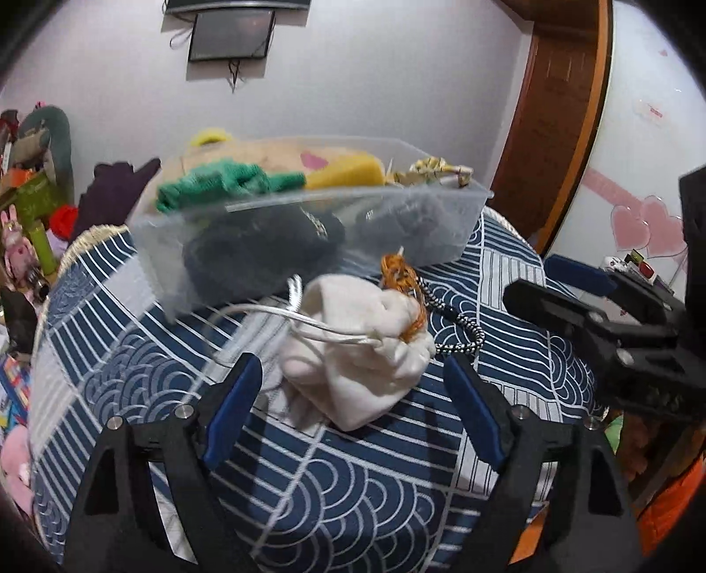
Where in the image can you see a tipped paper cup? I don't see any tipped paper cup in this image.
Could you estimate how far the spot at pixel <373, 483> is from the camera? The spot at pixel <373, 483> sits about 0.102 m away.
the blue patterned tablecloth at pixel <353, 485> further than 0.04 m from cam yes
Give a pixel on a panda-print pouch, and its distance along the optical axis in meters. I can't answer that: there isn't a panda-print pouch in the photo.
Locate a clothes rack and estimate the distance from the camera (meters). The camera can't see the clothes rack from here.
